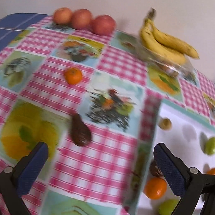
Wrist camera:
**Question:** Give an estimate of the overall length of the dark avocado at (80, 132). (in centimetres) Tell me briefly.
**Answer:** That's around 4.6 cm.

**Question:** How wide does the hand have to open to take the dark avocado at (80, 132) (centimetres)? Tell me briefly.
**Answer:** It measures about 3.1 cm.

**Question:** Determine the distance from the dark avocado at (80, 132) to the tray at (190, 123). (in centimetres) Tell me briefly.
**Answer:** About 26.3 cm, straight-line.

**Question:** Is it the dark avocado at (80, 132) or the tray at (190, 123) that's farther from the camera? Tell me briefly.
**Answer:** The tray is deeper.

